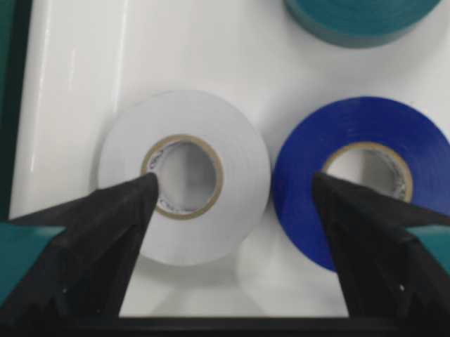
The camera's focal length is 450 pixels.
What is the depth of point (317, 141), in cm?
18.5
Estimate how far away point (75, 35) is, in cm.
19.6
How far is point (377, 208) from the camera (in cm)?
11.6
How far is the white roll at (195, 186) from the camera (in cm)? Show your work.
Physical span: about 7.5 cm
Endpoints: (143, 103), (235, 248)
Span in the image = sqrt((235 - 143)^2 + (248 - 103)^2) = 172 px
Depth = focal length * physical span / span in the image = 450 * 7.5 / 172 = 19.6 cm
